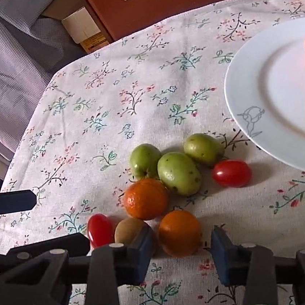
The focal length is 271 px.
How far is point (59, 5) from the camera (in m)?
0.525
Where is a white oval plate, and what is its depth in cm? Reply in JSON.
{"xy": [260, 71], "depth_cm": 23.1}
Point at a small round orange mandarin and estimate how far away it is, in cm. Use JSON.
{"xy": [180, 232], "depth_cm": 14.2}
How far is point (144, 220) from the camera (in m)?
0.194
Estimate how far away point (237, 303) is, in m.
0.145
